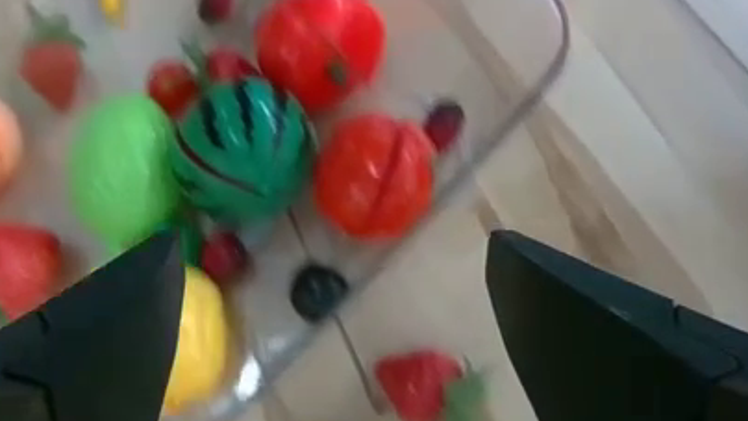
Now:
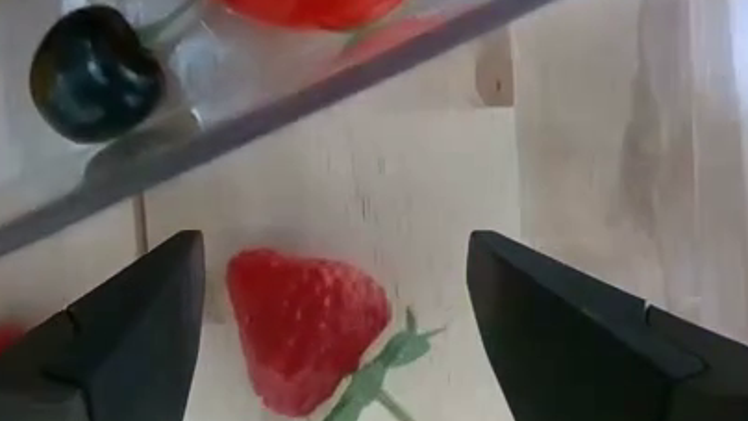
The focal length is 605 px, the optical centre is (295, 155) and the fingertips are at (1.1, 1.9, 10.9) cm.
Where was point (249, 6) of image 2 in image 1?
[372, 234]
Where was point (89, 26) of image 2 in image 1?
[311, 271]
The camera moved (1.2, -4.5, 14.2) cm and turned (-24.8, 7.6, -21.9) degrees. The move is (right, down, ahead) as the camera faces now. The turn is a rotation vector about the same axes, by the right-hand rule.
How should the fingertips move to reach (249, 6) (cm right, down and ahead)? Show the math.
In image 1: (372, 234)
Lens distortion: small
Without the rotation = (372, 234) rotated by (24.8, -7.6, 21.9) degrees = (308, -19)
Disparity in x = 308 - 249 = 59 px
Pixels from centre = 308 - 295 = 13 px
Depth = (focal length × move right - pixels from centre × move ahead) / disparity = (605 × 1.2 - 13 × 14.2) / 59 = (726 - 184.6) / 59 = 541.4 / 59 = 9.2 cm
Right of the camera = (x - centre x) × depth / focal length = (249 - 295) × 9.2 / 605 = -0.7 cm
Down from the camera = (y - centre y) × depth / focal length = (6 - 155) × 9.2 / 605 = -2.3 cm
Offset = (right, down, depth) - fingertips = (-0.7, -2.3, 9.2) - (1.1, 1.9, 10.9) = (-1.8, -4.2, -1.7) cm
Would closing now pinch that exact spot? no
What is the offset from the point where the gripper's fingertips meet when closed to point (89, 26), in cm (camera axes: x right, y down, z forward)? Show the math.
In image 1: (311, 271)
Lens distortion: small
Without the rotation = (311, 271) rotated by (24.8, -7.6, 21.9) degrees = (236, -8)
Disparity in x = 236 - 89 = 147 px
Pixels from centre = 236 - 295 = -59 px
Depth = (focal length × move right - pixels from centre × move ahead) / disparity = (605 × 1.2 - (-59) × 14.2) / 147 = (726 - (-837.8)) / 147 = 1563.8 / 147 = 10.6 cm
Right of the camera = (x - centre x) × depth / focal length = (89 - 295) × 10.6 / 605 = -3.6 cm
Down from the camera = (y - centre y) × depth / focal length = (26 - 155) × 10.6 / 605 = -2.3 cm
Offset = (right, down, depth) - fingertips = (-3.6, -2.3, 10.6) - (1.1, 1.9, 10.9) = (-4.7, -4.2, -0.3) cm
Would closing now pinch that exact spot? no
